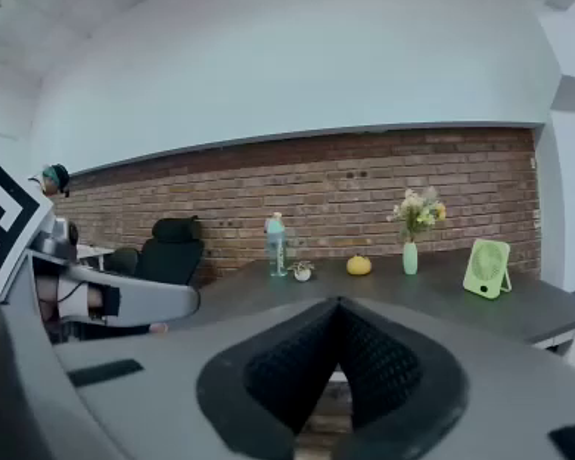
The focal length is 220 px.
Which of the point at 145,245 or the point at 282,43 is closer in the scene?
the point at 282,43

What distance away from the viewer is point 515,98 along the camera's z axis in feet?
2.12

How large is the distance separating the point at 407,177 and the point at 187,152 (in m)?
1.40

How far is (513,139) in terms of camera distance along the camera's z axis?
78.3cm

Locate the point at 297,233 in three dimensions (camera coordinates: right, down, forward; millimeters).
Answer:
(51, 21, 1255)

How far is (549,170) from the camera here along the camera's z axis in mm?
660

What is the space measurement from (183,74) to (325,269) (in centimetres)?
149.7

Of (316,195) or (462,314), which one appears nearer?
(462,314)

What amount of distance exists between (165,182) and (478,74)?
2.07m

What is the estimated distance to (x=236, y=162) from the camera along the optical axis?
1.33 m

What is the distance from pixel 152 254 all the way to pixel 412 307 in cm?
143.6

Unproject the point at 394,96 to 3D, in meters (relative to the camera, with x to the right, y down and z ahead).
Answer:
(0.503, -0.650, 0.874)

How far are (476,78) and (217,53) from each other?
155.0cm

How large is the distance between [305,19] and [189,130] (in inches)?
37.82

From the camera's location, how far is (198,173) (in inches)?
56.19

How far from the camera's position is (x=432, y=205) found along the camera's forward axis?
0.68 m

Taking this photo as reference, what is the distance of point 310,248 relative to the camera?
4.068 ft

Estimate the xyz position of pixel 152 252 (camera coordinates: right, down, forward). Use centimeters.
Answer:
(-84.8, 16.1, 137.9)

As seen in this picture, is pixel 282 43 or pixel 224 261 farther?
pixel 224 261

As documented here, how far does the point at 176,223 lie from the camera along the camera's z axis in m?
1.36

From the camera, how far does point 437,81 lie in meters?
0.79
